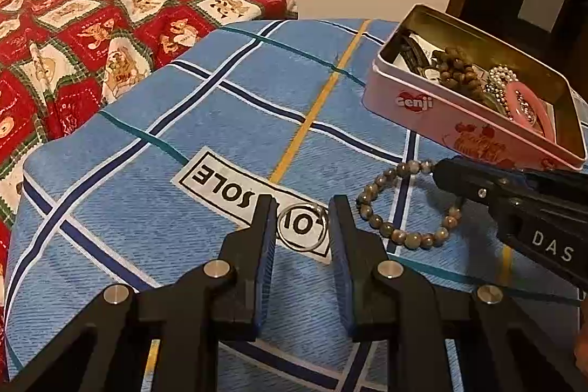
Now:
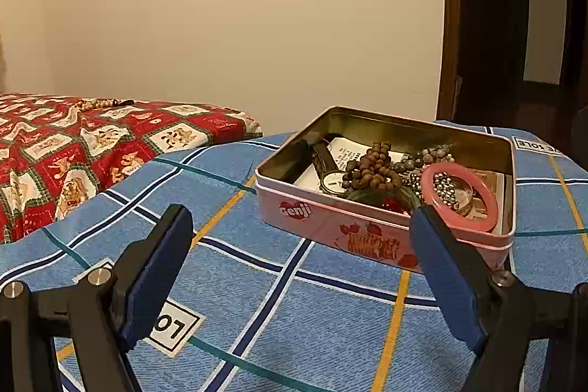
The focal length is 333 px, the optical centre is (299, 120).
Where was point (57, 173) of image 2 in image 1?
[92, 42]
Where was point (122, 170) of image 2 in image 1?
[174, 39]
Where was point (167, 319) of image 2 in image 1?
[306, 219]
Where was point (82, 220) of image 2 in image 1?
[156, 99]
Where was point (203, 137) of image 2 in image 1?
[256, 9]
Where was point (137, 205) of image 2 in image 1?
[223, 80]
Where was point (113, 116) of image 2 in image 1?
out of view
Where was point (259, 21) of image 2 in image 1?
out of view
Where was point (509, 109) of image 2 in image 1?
hidden
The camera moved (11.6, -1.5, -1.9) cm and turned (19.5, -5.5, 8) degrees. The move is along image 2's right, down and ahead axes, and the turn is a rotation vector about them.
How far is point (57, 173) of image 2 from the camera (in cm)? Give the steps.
Same point in image 1: (92, 42)
Lens distortion: too large to triangulate
Depth ≈ 32.9 cm
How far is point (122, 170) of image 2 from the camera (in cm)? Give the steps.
Same point in image 1: (174, 39)
Lens distortion: too large to triangulate
Depth ≈ 36.5 cm
